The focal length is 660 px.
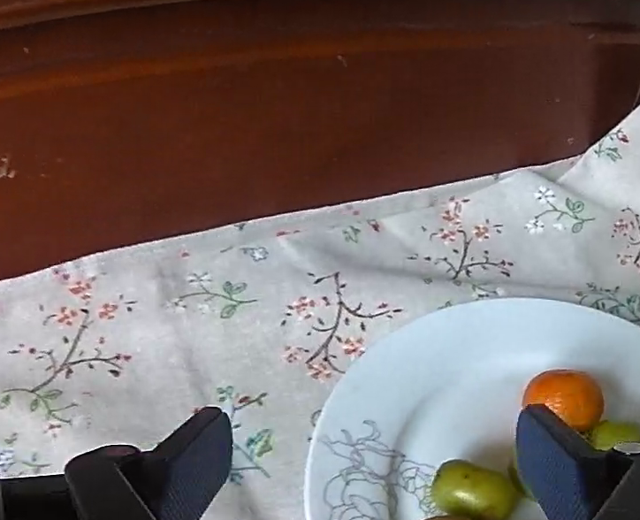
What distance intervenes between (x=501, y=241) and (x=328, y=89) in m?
0.130

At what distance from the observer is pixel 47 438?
24.5 centimetres

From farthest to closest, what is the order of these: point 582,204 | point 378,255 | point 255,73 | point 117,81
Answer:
1. point 582,204
2. point 378,255
3. point 255,73
4. point 117,81

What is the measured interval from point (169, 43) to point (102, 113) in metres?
0.041

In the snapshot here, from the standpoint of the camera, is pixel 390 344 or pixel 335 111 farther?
pixel 335 111

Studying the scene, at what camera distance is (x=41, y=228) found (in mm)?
289

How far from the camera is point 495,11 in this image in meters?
0.297

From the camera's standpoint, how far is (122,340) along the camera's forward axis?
0.282 metres

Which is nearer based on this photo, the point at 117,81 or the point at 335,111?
the point at 117,81

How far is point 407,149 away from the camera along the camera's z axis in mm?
343

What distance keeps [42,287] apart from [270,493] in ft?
0.482

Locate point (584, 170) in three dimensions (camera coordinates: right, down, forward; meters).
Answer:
(0.166, -0.057, 0.390)

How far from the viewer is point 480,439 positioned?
0.840 feet

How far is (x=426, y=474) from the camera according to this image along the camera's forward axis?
0.244 metres

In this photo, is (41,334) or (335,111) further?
(335,111)

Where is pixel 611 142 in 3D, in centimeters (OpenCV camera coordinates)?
(17.7, -7.2, 37.2)

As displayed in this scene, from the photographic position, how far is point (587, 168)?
1.281ft

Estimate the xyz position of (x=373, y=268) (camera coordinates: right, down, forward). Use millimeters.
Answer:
(26, 4, 322)

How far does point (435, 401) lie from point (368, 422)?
0.033m

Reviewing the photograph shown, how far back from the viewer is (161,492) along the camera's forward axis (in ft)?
0.352

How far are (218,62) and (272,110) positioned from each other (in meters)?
0.038

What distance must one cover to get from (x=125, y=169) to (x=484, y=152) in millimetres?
197

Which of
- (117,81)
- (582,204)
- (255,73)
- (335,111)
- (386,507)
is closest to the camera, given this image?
(386,507)
